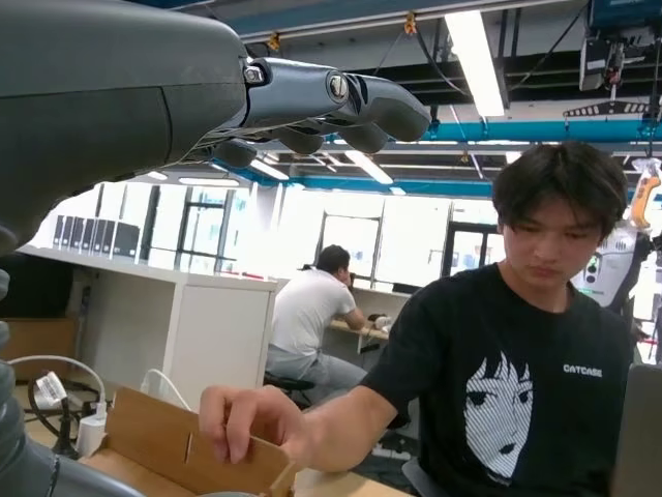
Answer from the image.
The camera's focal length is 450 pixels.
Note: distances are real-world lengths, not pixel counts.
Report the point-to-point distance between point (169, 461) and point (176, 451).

1.2 cm

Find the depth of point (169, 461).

38.0 cm

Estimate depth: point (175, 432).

37.9 cm

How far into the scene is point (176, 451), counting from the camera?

37.8 cm

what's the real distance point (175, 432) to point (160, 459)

3.2 cm

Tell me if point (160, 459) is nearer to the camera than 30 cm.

No

